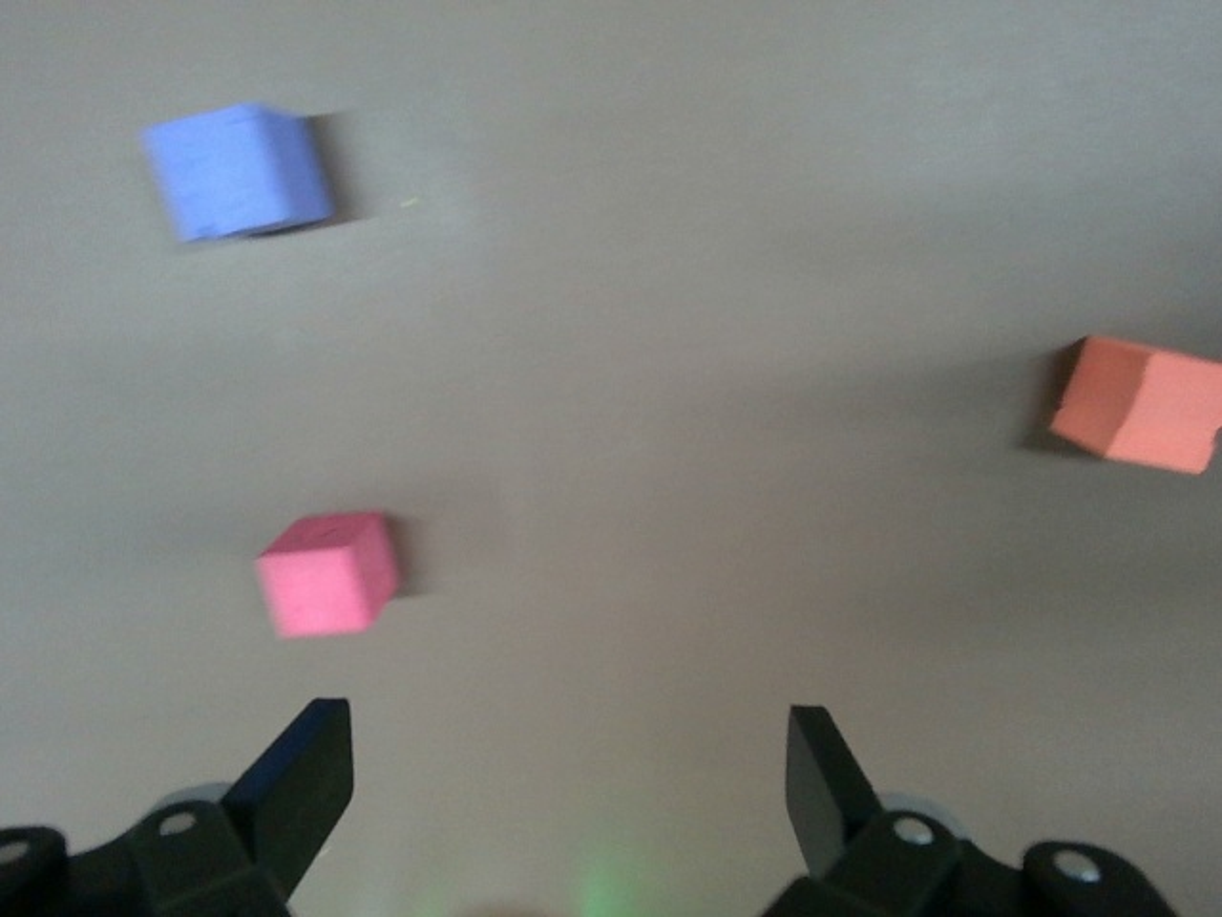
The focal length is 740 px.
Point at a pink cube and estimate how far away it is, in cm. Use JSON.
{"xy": [331, 574], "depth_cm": 46.6}
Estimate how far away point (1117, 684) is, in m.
0.543
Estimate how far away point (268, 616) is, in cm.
54.5
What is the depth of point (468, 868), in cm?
62.4
